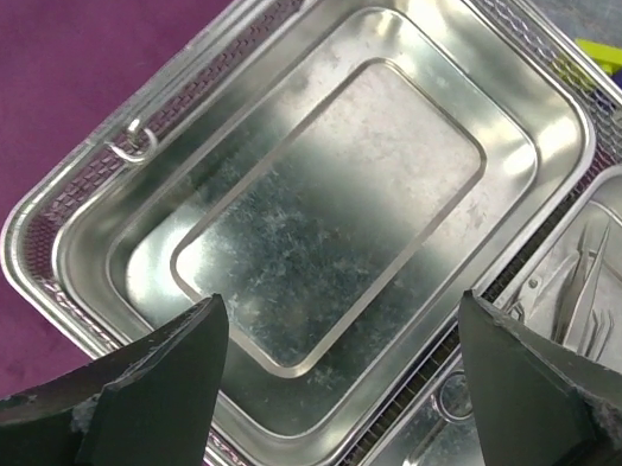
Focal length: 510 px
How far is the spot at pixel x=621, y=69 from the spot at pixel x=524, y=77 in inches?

2.8 inches

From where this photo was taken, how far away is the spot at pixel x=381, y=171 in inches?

11.3 inches

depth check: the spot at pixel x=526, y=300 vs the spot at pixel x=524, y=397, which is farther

the spot at pixel x=526, y=300

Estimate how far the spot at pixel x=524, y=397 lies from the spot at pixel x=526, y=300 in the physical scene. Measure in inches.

8.1 inches

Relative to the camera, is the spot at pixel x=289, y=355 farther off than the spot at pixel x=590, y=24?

no

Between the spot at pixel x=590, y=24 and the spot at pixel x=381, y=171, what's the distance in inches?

6.9 inches

